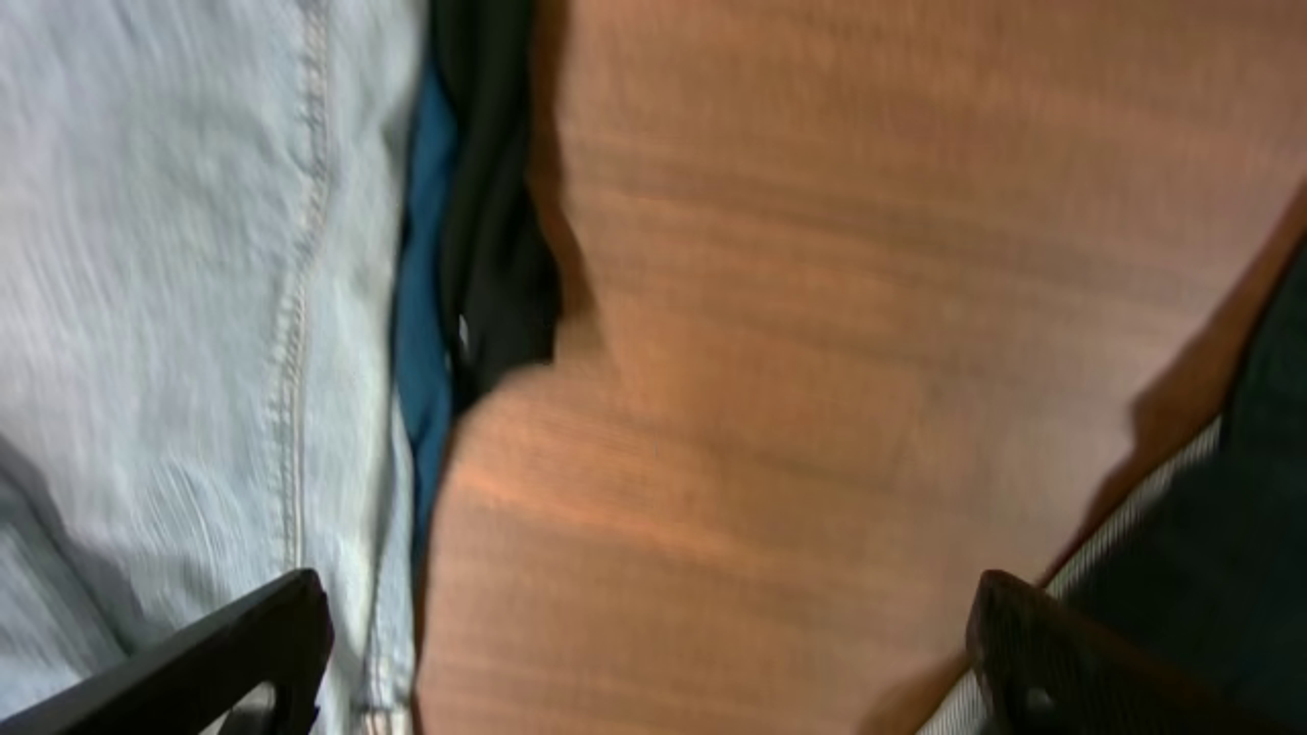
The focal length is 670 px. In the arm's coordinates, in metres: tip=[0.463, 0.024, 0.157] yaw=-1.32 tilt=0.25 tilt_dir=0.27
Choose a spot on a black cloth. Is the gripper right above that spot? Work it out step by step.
Black cloth: at (501, 295)
Going straight down, the gripper lands at: (655, 368)
Offset right in the picture ≈ -0.050 m
Offset up in the picture ≈ 0.031 m
Picture right, in the arm's axes = (cos(yaw), sin(yaw)) = (cos(-1.32), sin(-1.32)) = (0.248, -0.969)
Picture up, in the arm's axes = (-sin(yaw), cos(yaw)) = (0.969, 0.248)
Move = offset right * picture right + offset up * picture up = -0.050 * (0.248, -0.969) + 0.031 * (0.969, 0.248) = (0.018, 0.056) m
Goal = tip + move = (0.463, 0.024) + (0.018, 0.056) = (0.481, 0.080) m
Distance to move = sqrt(0.018^2 + 0.056^2) = 0.059 m
Lined up (within 0.02 m)? 0.059 >= 0.02, so no
